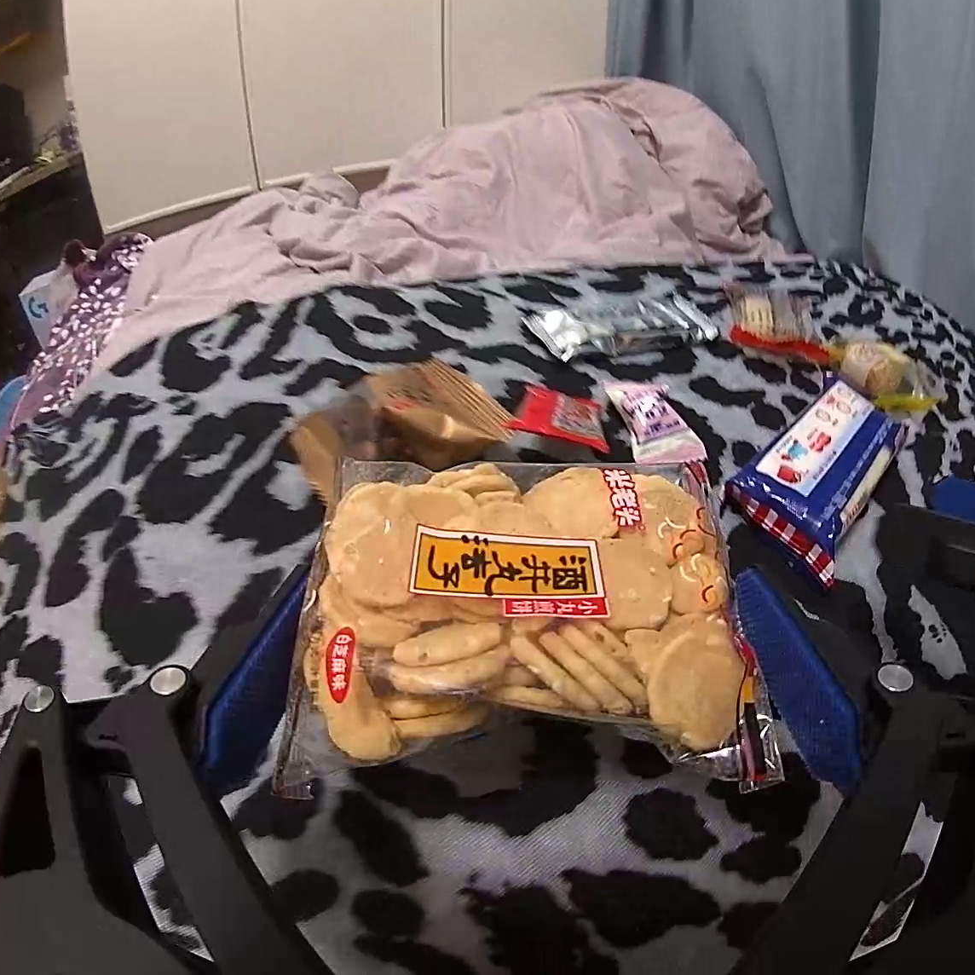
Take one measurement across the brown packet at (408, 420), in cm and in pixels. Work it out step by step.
Actual span ≈ 7.8 cm
Opposite edges: (297, 455), (489, 396)
Span in the image = √((489 − 297)² + (455 − 396)²) = 201 px
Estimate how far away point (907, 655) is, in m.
0.141
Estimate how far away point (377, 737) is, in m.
0.079
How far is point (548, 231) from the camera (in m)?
0.712
